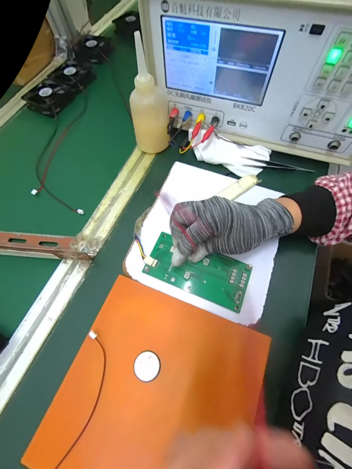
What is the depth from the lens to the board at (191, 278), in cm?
28.7
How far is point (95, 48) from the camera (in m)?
0.54
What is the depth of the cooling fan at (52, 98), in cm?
47.6
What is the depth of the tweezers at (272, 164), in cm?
36.6
